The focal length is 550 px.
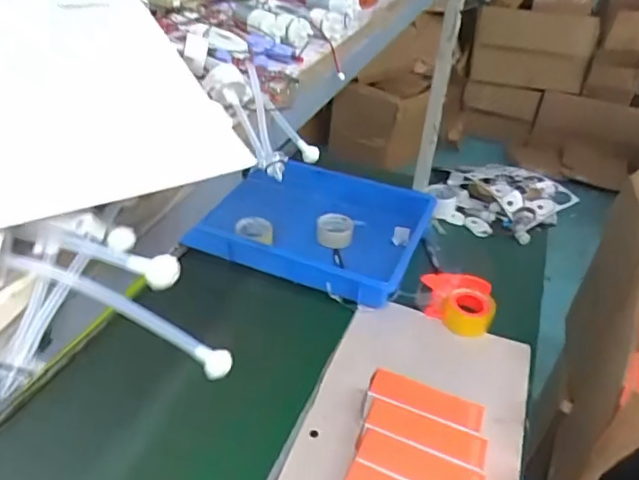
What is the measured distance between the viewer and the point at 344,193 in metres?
1.43

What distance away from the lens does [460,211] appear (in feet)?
4.54

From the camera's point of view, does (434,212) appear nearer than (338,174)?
Yes

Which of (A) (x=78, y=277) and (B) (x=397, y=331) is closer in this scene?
(A) (x=78, y=277)

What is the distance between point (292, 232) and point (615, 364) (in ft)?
3.14

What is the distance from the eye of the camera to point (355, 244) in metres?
1.25

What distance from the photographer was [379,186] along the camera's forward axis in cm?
136.6

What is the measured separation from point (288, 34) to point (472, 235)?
898mm

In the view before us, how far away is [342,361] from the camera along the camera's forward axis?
37.01 inches

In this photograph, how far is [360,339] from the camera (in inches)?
38.95

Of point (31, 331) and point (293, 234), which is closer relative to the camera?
point (31, 331)

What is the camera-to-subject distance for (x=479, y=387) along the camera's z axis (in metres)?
1.02

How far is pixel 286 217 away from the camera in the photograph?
50.62 inches

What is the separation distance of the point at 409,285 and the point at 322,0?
64.4 centimetres

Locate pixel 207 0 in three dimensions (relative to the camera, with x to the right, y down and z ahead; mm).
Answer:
(-115, -248, 569)

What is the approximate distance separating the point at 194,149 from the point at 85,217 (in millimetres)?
208

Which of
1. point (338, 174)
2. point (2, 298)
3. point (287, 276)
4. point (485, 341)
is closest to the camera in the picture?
point (2, 298)

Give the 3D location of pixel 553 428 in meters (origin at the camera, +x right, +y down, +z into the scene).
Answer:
(0.624, 0.500, 1.433)

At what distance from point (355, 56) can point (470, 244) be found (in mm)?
804

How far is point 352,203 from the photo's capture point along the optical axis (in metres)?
1.45

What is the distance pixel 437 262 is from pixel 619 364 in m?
0.67

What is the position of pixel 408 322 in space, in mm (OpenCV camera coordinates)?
(173, 160, 1051)

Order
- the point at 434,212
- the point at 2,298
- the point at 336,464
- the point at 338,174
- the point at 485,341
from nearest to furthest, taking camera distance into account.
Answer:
1. the point at 2,298
2. the point at 336,464
3. the point at 485,341
4. the point at 434,212
5. the point at 338,174
